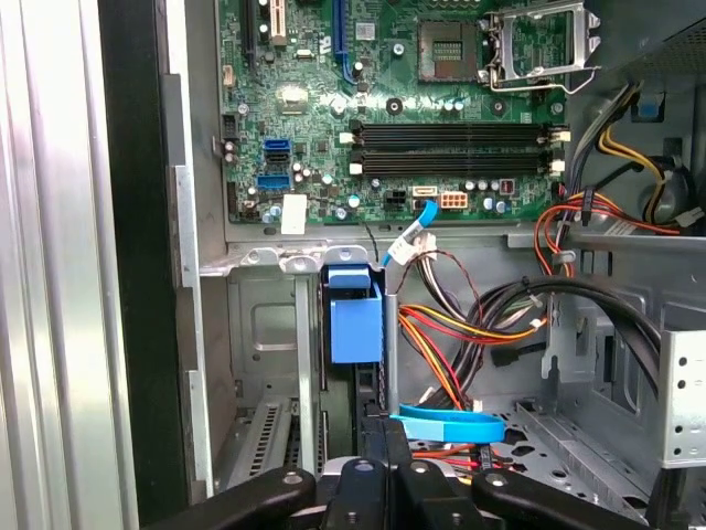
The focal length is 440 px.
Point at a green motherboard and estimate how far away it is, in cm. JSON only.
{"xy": [359, 105], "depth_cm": 30.8}
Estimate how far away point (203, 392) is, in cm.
16.9
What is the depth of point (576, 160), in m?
0.32
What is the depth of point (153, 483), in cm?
16.4
